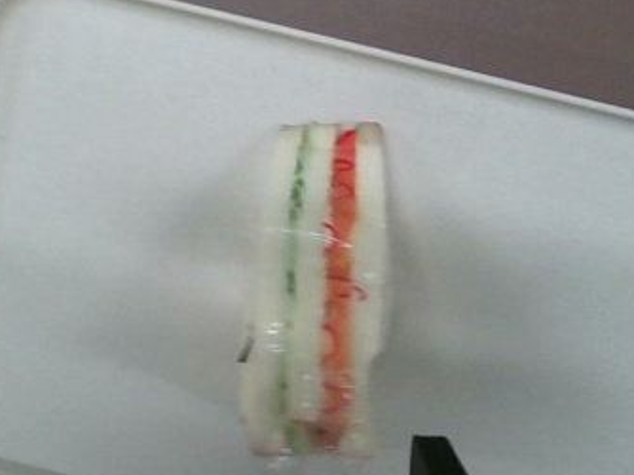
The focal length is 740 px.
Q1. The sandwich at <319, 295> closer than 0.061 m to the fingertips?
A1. no

